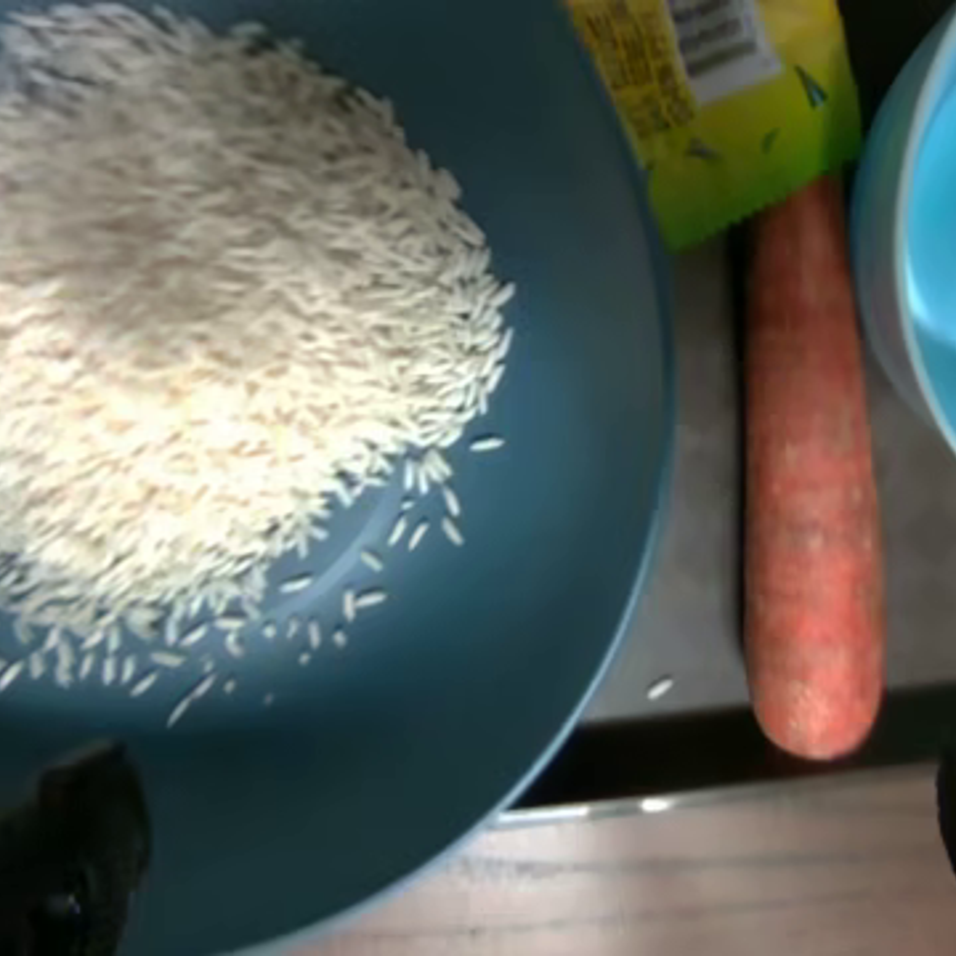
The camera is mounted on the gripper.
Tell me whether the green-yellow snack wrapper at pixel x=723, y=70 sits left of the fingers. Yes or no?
no

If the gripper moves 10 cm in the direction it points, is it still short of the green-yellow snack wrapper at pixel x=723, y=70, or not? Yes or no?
no

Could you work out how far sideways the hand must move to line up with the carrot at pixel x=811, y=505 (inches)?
2.1 to the right

